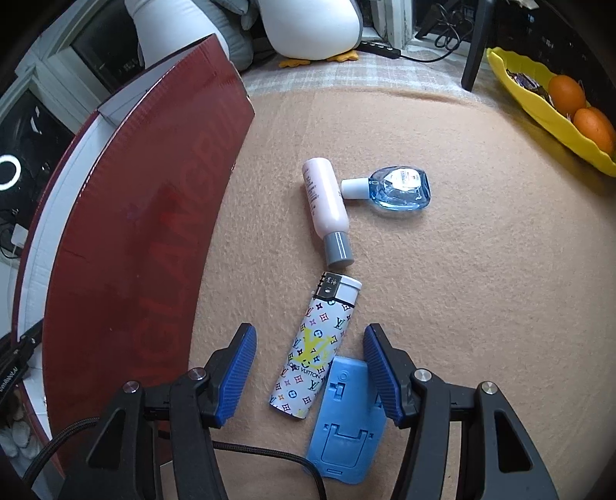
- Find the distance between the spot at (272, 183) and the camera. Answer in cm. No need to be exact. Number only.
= 17
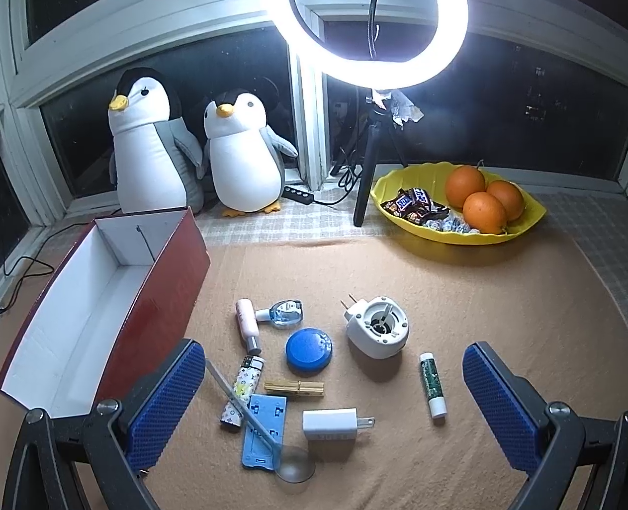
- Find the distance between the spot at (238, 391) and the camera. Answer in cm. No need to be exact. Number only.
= 29
